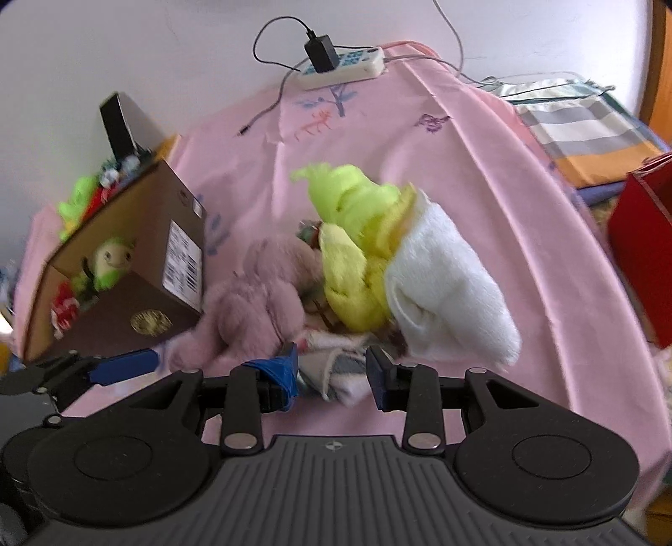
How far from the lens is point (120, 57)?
44.3 centimetres

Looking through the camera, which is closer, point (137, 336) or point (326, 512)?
point (326, 512)

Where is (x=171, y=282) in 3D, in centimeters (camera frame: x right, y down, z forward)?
(-16.7, 0.9, 28.8)

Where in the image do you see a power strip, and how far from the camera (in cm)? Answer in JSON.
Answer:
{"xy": [340, 67], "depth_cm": 49.0}

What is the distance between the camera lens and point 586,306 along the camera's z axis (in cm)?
19.8

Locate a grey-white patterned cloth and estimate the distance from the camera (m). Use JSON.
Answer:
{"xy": [336, 370], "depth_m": 0.202}

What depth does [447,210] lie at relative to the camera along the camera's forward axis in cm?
29.2

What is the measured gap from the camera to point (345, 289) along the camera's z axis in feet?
0.769

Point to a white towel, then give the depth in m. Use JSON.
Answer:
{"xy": [445, 303], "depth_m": 0.198}

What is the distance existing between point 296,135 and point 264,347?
36.1 cm

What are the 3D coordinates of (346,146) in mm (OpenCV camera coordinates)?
(15, -172, 399)

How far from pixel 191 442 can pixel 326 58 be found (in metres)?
0.593

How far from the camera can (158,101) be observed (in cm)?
56.6

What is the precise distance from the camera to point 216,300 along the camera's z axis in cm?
25.5

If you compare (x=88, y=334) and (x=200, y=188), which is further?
(x=200, y=188)

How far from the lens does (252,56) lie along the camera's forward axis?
1.767 ft

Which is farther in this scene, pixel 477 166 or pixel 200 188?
pixel 200 188

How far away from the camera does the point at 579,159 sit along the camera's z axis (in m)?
0.369

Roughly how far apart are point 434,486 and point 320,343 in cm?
17.3

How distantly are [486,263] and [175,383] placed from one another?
25.1cm
